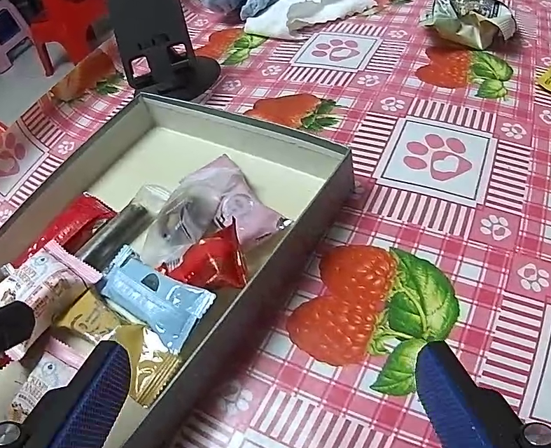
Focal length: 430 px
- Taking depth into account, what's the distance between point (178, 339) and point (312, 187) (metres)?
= 0.135
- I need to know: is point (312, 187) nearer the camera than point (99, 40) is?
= yes
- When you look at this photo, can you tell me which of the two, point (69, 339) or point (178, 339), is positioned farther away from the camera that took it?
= point (69, 339)
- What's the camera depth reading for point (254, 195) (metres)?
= 0.274
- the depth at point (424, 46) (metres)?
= 0.370
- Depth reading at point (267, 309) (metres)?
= 0.229
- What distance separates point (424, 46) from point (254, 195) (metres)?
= 0.237
